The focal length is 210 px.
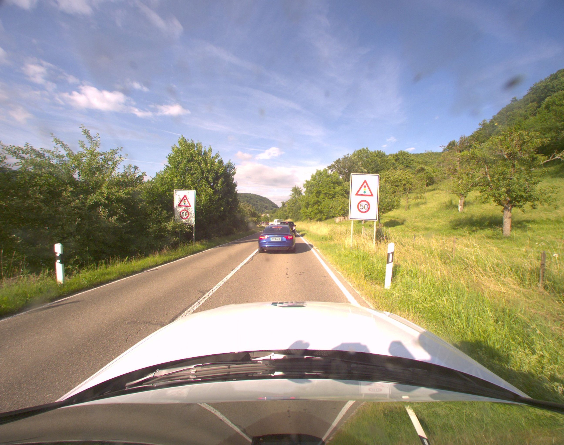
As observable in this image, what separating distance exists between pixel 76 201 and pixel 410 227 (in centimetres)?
2286

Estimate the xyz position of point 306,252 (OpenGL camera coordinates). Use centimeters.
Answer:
(103, -154, -1038)

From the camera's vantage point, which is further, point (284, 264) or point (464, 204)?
point (464, 204)

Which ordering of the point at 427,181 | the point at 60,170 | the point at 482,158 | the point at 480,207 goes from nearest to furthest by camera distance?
1. the point at 60,170
2. the point at 482,158
3. the point at 480,207
4. the point at 427,181

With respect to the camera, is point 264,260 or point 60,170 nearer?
point 264,260

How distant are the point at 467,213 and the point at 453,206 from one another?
7481 millimetres

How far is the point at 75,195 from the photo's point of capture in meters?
8.76

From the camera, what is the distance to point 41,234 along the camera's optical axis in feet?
23.1

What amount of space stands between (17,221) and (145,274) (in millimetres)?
5138

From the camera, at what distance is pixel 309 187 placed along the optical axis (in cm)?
4633

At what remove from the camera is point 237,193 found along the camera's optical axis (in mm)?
21132

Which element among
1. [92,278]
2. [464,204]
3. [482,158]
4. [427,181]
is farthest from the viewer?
[427,181]

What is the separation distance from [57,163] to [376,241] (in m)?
16.2

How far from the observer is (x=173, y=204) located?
48.0ft

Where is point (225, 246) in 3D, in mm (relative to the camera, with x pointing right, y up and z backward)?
(-3752, -1583, -13195)

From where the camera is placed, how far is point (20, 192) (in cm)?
751

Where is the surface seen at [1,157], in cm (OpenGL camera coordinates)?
(-1021, 226, -758)

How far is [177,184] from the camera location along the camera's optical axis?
15.1 meters

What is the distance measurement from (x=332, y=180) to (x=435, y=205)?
21.5 m

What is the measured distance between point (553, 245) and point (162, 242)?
1731 centimetres

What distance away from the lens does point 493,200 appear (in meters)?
10.9

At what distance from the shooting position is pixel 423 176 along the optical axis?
4150cm
